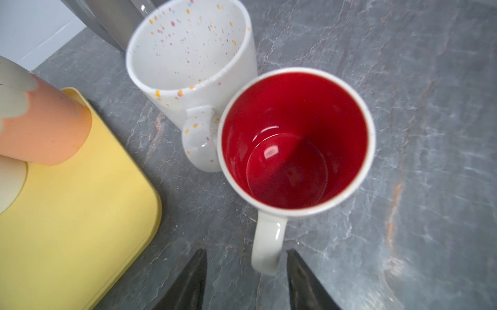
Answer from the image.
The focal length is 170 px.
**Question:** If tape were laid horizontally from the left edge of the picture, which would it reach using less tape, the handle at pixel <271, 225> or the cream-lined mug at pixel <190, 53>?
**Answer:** the cream-lined mug

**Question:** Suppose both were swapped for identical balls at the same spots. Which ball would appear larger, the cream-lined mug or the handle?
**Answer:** the handle

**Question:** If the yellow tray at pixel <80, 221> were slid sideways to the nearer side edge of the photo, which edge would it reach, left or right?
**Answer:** left

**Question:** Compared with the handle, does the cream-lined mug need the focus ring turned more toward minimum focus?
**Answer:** no

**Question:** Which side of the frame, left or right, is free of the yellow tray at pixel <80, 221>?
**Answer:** right

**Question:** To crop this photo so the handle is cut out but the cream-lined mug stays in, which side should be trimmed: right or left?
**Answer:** right

